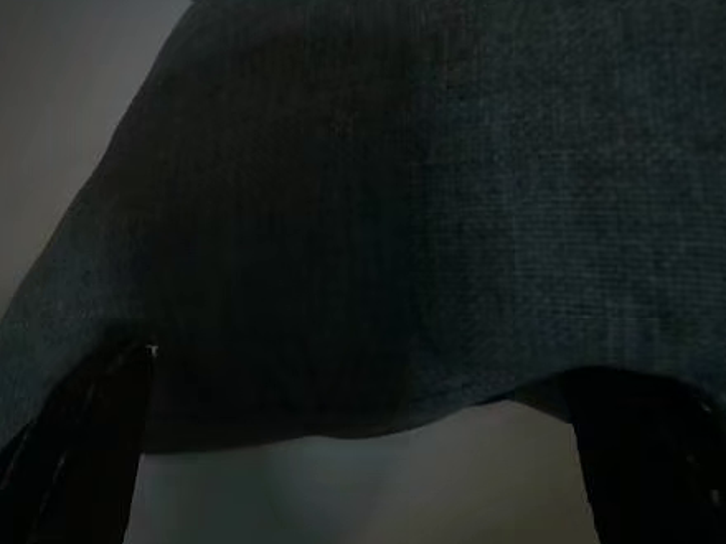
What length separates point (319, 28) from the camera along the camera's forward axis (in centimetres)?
10.9

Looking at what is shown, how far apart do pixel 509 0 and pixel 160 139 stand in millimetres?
61

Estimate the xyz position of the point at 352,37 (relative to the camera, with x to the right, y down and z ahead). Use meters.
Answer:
(-0.002, -0.036, 0.105)

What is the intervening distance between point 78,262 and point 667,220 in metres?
0.095

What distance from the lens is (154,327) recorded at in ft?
0.372

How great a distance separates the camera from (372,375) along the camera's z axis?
3.97 inches

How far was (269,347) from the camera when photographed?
0.107 meters

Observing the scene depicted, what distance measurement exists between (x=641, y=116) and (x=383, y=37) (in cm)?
3.9

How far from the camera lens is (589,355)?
0.087m

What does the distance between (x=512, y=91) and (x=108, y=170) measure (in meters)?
0.075

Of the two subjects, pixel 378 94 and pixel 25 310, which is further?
pixel 25 310

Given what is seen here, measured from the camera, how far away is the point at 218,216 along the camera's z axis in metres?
0.108

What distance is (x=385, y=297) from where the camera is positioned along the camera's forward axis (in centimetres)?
9.6

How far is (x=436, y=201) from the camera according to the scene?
3.63 inches

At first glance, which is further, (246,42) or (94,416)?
(246,42)

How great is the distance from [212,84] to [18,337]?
0.061m

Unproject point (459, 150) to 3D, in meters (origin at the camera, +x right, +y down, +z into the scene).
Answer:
(0.013, -0.016, 0.092)

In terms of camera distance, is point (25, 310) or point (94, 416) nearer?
point (94, 416)

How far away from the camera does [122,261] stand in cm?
11.5

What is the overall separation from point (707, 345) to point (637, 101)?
31 mm

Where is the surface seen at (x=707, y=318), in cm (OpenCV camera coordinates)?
(4.1, 0.6, 8.3)
